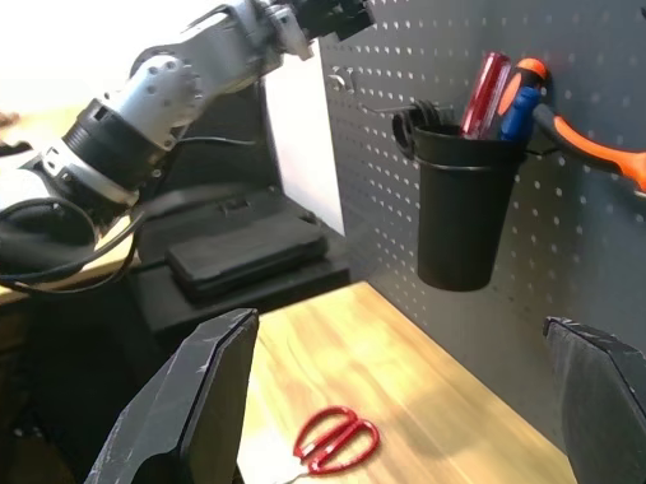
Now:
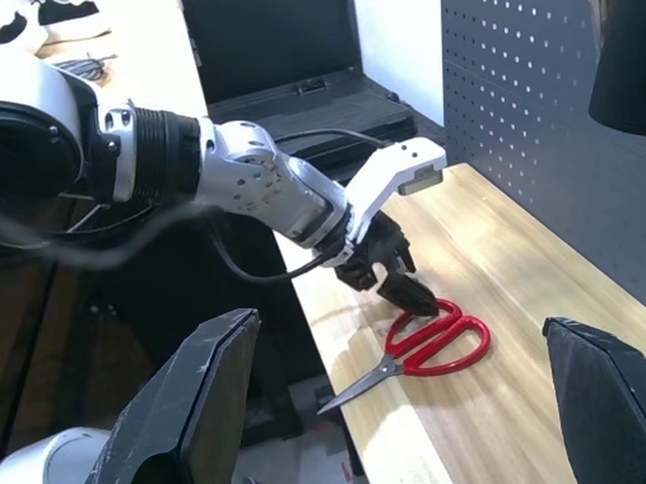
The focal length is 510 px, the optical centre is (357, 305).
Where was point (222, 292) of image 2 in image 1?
hidden
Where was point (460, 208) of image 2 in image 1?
[358, 322]
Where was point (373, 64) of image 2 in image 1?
[292, 184]
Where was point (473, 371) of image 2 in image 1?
[366, 468]
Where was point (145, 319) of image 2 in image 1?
[73, 437]
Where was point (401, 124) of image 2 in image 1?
[315, 243]
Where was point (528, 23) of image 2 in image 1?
[394, 183]
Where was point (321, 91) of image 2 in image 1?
[245, 209]
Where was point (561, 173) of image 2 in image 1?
[432, 295]
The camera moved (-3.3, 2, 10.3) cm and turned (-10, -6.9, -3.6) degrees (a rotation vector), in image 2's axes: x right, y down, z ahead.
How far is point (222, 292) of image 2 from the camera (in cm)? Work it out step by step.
Match in image 1: hidden, so can't triangulate
Depth ~ 96.0 cm
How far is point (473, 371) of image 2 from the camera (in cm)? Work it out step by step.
Match in image 1: (366, 468)
Lens distortion: small
Without the rotation = (366, 468) rotated by (10, 6.9, 3.6) degrees = (419, 377)
Parallax in x = 419 - 473 = -54 px
Pixels from centre = 419 - 357 = 62 px
Depth = (focal length * move right - pixels from centre * move ahead) / parallax = (510 * (-3.3) - 62 * 10.3) / (-54) = (-1683 - 638.6) / (-54) = -2321.6 / (-54) = 43.0 cm
